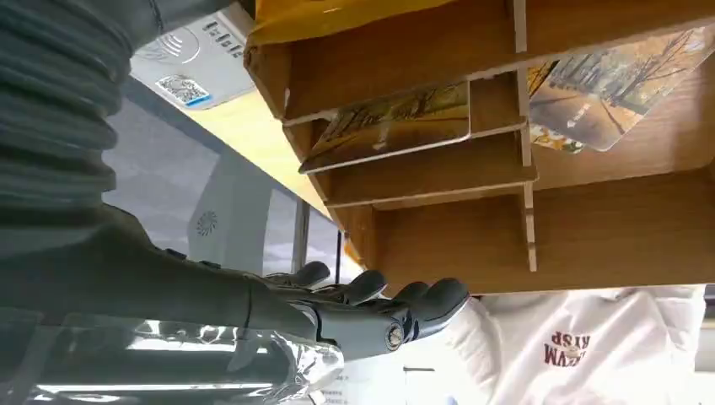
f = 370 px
[INFO] the spot at pixel (668, 99) depth value: 0.16 m
[INFO] the spot at pixel (480, 99) or the spot at pixel (416, 254) in front: the spot at pixel (480, 99)
[INFO] lens-to-spot at pixel (408, 232) distance: 0.23 m
[INFO] the spot at pixel (654, 277) minus the spot at pixel (281, 35) depth: 0.04 m
[INFO] viewer distance to the spot at pixel (200, 148): 1.83 m
[INFO] spatial distance the spot at pixel (654, 277) to the spot at pixel (408, 232): 0.13 m
